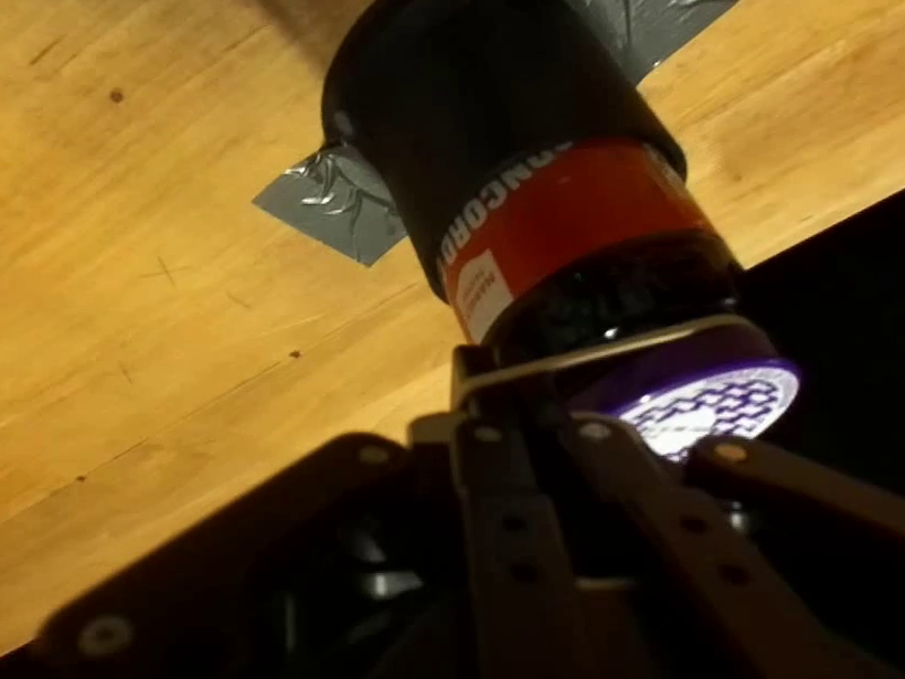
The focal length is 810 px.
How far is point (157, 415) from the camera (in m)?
0.39
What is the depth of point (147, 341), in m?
0.34
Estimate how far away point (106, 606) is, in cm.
8.7
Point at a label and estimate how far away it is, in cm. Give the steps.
Pixel: (591, 194)
Opposite edges: (442, 278), (670, 169)
Span in pixels = √((670 − 442)² + (278 − 169)²) = 253 px
True span ≈ 6.6 cm
Distance from the camera = focal length × true span / span in pixels = 810 × 6.6 / 253 = 21.1 cm
